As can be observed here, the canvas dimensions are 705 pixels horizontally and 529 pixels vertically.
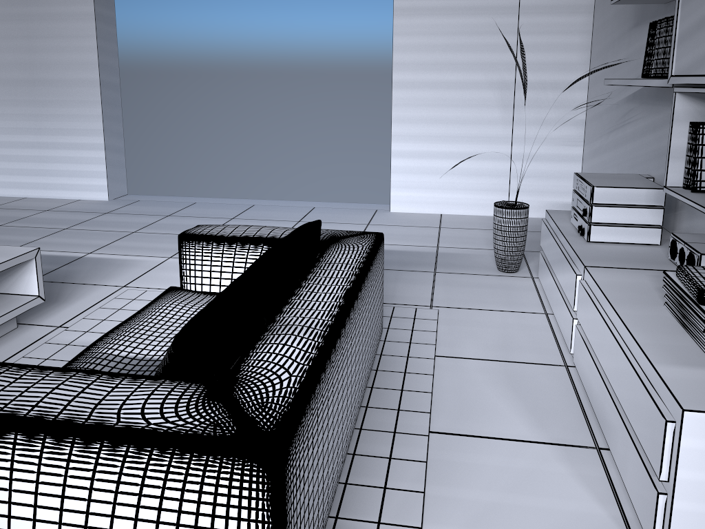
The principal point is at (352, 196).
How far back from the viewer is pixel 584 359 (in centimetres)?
237

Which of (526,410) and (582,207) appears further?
(582,207)

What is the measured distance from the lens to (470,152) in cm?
542

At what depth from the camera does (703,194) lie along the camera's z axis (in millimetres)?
2239

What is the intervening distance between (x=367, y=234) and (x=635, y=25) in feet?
8.06

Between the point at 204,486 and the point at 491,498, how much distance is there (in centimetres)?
100

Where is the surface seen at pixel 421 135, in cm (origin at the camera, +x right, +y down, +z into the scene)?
(62, -55, 546)

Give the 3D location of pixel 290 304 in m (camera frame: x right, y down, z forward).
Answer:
(-0.19, 0.32, 1.83)

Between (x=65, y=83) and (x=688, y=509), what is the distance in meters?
6.04

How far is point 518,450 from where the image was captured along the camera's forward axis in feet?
6.64

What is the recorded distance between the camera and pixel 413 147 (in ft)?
18.0

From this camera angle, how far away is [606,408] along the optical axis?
2.02 m

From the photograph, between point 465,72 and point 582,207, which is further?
point 465,72

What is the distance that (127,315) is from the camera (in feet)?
10.3

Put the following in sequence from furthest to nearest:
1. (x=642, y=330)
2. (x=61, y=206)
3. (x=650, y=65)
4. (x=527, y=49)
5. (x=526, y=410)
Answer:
(x=61, y=206) → (x=527, y=49) → (x=650, y=65) → (x=526, y=410) → (x=642, y=330)

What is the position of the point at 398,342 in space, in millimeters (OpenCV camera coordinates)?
(218, 682, 2841)

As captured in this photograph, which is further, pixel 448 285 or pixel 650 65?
pixel 448 285

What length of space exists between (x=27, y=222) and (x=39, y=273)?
2.48 m

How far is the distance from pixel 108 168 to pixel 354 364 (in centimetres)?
487

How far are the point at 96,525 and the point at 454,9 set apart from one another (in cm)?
480

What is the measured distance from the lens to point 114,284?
3.64m

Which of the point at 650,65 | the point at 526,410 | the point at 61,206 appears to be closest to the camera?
the point at 526,410

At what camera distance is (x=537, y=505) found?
176cm
